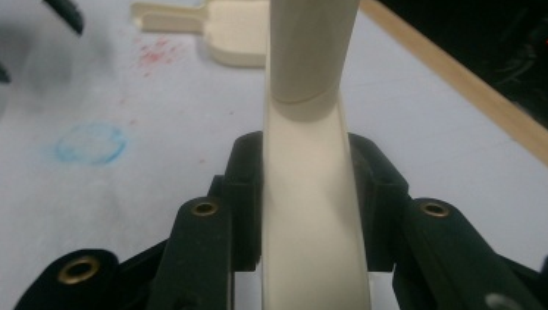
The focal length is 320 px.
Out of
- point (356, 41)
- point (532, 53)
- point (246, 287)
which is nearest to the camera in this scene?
point (246, 287)

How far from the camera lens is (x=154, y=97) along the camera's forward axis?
0.291 metres

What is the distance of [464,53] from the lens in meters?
1.451

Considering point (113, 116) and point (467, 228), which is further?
point (113, 116)

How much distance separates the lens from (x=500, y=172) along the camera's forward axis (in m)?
0.292

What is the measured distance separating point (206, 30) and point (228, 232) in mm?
343

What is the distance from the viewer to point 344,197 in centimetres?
8.6

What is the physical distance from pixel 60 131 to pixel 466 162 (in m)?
0.350

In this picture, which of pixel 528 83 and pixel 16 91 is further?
pixel 528 83

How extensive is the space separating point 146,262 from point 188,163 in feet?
0.596

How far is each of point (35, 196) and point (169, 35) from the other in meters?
0.231

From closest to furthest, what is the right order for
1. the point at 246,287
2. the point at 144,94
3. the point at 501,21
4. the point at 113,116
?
the point at 246,287, the point at 113,116, the point at 144,94, the point at 501,21

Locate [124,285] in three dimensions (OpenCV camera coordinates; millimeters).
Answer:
(-30, 26, 63)

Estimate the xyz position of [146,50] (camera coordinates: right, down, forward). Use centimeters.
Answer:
(-13.6, -11.2, 33.9)

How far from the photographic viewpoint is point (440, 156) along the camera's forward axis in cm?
29.4

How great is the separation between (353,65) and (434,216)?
13.47 inches

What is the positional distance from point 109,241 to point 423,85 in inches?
14.12

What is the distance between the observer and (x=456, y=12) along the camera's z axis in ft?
4.396

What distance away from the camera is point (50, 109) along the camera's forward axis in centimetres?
26.3

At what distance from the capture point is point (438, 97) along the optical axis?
0.363 m

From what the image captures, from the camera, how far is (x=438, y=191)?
26.5cm

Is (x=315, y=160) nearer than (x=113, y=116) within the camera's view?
Yes

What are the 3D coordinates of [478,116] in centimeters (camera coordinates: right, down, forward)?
(22.6, -4.2, 34.9)
